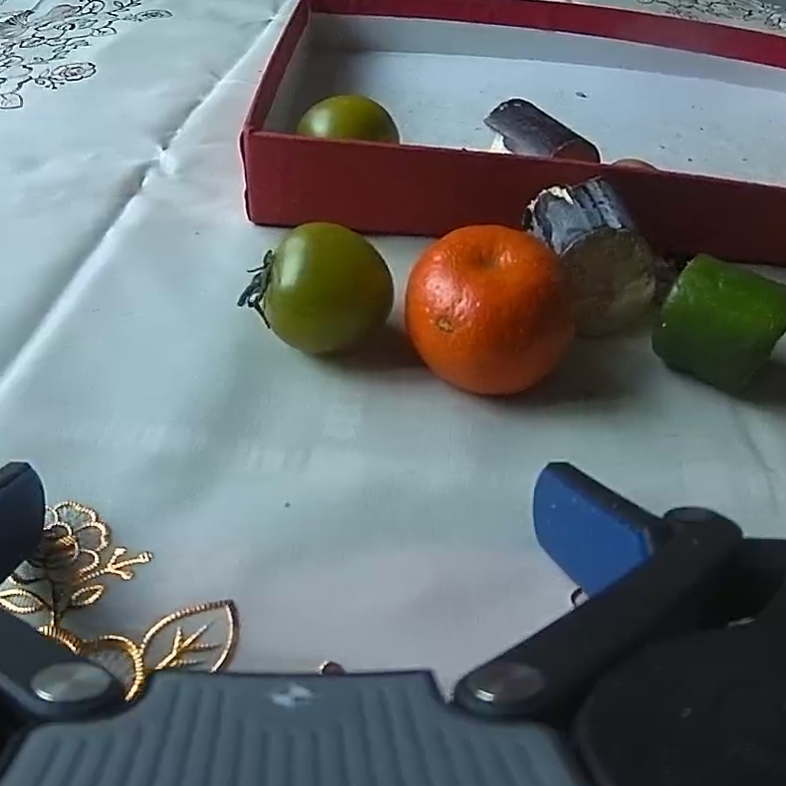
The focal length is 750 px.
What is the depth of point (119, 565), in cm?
14.5
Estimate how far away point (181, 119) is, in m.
0.33
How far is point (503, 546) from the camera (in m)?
0.15
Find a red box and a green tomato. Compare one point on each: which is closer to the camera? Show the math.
Red box: pixel (713, 217), depth ≈ 22.0 cm
Green tomato: pixel (347, 121), depth ≈ 24.7 cm
Depths: 22.0 < 24.7
Closer: red box
